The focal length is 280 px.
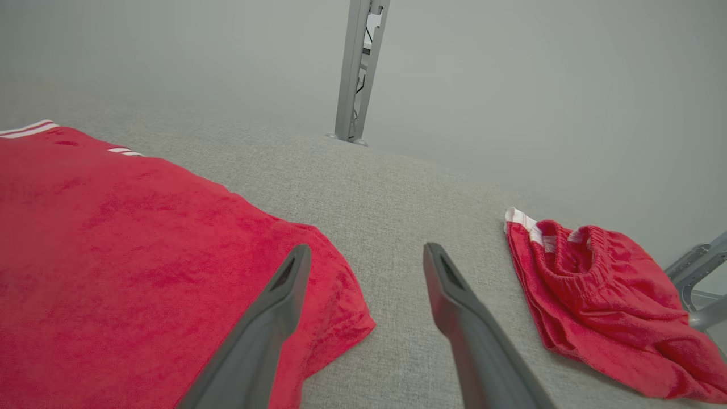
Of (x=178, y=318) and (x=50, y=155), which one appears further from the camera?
(x=50, y=155)

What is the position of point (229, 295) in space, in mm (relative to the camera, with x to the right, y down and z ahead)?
(-79, 40, 164)

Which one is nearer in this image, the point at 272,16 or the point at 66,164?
the point at 66,164

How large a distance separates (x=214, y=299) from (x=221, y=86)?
0.635 meters

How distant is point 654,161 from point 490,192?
1.812 ft

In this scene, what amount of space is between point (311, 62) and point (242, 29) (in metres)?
0.147

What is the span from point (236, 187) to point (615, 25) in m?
0.678

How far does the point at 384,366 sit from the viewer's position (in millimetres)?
161

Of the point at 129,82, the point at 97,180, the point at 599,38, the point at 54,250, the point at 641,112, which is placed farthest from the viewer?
the point at 129,82

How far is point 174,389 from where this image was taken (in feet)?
0.411

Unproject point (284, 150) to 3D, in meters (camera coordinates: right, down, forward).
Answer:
(-0.090, -0.086, 0.319)

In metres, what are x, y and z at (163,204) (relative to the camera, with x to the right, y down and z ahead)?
(-0.131, -0.014, 0.181)

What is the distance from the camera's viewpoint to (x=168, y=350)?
13.6cm

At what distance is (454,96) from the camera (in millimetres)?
587

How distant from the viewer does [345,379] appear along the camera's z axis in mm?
151

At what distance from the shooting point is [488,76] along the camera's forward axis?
554mm

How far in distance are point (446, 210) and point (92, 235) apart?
0.919 ft

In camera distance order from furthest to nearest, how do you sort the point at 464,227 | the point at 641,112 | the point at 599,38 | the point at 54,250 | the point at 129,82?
the point at 129,82
the point at 641,112
the point at 599,38
the point at 464,227
the point at 54,250

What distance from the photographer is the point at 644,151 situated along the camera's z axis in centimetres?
59.2

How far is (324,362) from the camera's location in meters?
0.151

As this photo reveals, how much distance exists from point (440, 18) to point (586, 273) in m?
0.519

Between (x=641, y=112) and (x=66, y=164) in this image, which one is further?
(x=641, y=112)

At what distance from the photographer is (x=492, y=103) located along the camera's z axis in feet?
1.917
